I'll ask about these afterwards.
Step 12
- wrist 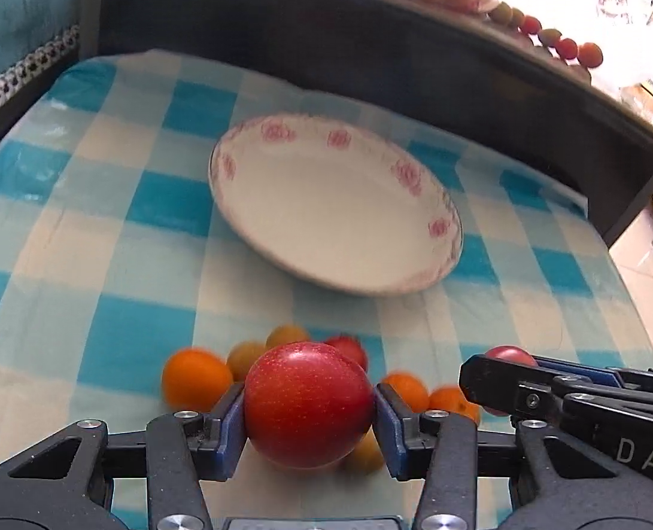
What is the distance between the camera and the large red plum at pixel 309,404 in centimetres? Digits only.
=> 12.6
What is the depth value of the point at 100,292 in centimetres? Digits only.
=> 22.8
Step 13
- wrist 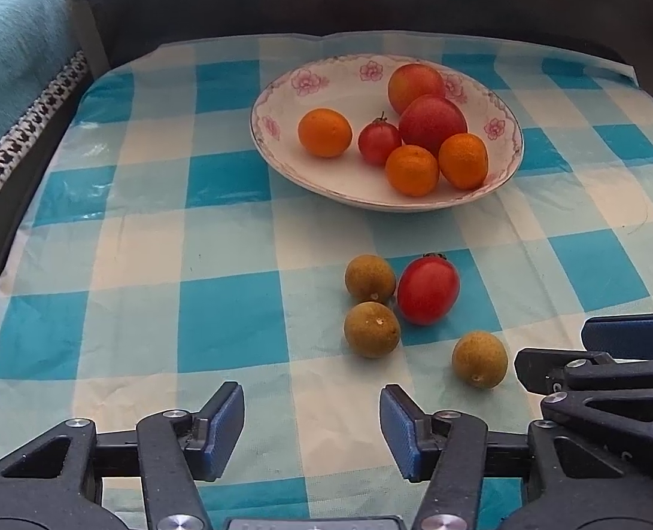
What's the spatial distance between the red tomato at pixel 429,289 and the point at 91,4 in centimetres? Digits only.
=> 35.3
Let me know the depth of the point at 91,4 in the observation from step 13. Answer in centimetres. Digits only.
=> 29.6
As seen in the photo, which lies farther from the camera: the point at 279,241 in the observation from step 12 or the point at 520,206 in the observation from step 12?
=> point at 520,206 in the observation from step 12
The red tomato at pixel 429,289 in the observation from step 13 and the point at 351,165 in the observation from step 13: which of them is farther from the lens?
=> point at 351,165 in the observation from step 13
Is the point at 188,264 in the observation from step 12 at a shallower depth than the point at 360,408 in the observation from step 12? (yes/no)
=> No
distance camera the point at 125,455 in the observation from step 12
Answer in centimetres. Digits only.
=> 8.8
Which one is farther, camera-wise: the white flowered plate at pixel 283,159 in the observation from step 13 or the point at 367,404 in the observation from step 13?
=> white flowered plate at pixel 283,159 in the observation from step 13
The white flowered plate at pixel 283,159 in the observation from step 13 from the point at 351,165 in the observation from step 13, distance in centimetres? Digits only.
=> 4.7
